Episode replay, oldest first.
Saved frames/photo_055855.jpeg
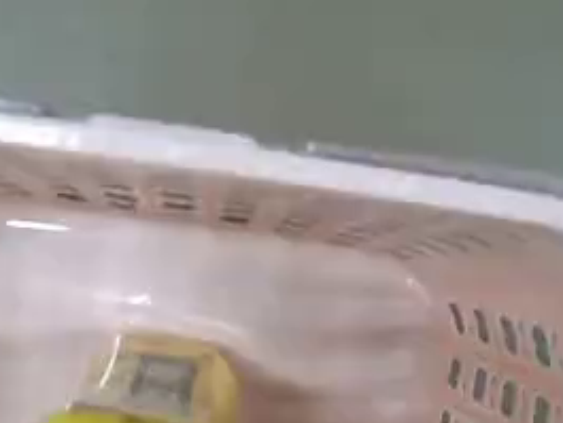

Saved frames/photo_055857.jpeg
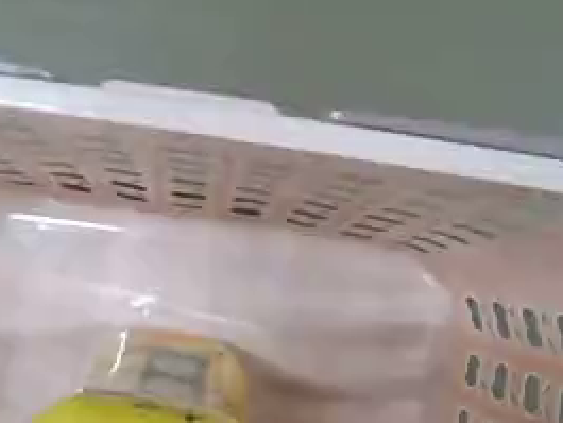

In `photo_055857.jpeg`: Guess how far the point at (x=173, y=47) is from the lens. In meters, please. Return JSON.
{"answer_m": 0.351}
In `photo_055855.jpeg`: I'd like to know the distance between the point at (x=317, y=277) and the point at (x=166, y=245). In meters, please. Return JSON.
{"answer_m": 0.066}
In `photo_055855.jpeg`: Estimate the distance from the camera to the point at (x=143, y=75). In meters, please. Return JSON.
{"answer_m": 0.358}
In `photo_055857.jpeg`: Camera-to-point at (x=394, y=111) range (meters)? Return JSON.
{"answer_m": 0.360}
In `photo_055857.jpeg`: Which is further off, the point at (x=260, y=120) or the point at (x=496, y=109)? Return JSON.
{"answer": "point at (x=496, y=109)"}
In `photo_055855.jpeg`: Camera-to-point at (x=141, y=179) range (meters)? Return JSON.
{"answer_m": 0.227}
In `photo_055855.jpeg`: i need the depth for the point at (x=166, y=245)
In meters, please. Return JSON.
{"answer_m": 0.349}
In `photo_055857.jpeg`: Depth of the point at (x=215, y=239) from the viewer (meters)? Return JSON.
{"answer_m": 0.340}
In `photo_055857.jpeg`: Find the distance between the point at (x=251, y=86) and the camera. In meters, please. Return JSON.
{"answer_m": 0.354}
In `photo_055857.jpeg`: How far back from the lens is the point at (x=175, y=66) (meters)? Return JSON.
{"answer_m": 0.351}
